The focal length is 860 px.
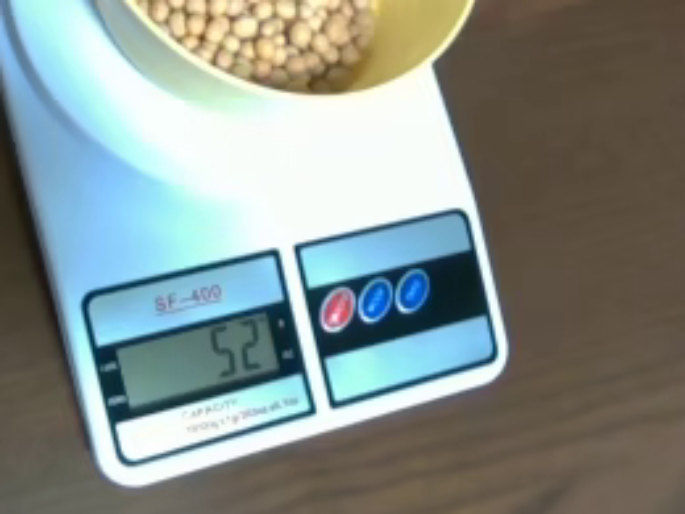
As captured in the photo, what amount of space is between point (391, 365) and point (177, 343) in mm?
75

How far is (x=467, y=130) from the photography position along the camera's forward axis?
1.162ft

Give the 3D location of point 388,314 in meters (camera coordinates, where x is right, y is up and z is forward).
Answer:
(0.014, -0.020, 0.299)

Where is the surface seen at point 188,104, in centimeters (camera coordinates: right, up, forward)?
(-4.6, 4.5, 25.1)

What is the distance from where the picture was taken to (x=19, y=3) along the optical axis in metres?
0.250

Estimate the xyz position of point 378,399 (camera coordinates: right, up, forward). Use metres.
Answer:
(0.011, -0.048, 0.293)

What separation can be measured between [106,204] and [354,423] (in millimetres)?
116

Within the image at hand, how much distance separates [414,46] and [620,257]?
0.499 ft

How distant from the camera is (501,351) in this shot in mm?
317

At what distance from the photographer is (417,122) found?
1.038 feet

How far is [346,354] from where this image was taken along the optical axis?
290 millimetres

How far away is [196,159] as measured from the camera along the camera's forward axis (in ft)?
0.862

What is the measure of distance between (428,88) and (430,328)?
0.086 metres

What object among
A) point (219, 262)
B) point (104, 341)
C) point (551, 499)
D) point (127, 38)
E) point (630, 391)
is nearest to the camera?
point (127, 38)

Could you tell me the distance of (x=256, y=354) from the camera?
0.275 meters

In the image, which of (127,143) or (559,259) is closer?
(127,143)

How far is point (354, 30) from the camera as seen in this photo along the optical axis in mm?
289

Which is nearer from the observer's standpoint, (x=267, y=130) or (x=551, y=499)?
(x=267, y=130)

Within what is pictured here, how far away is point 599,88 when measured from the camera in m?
0.387

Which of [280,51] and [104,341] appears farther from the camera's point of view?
[280,51]

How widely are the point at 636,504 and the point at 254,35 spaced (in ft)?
0.736

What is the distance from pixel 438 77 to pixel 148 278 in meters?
0.153

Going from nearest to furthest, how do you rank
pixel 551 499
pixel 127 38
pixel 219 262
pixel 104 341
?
1. pixel 127 38
2. pixel 104 341
3. pixel 219 262
4. pixel 551 499
